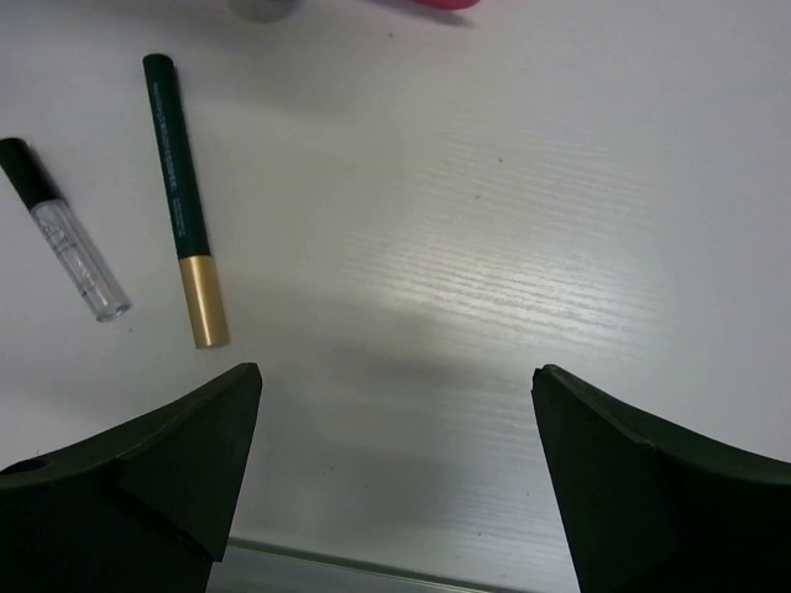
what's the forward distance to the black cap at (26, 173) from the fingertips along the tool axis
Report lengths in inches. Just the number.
3.9
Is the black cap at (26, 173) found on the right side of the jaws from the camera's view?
no
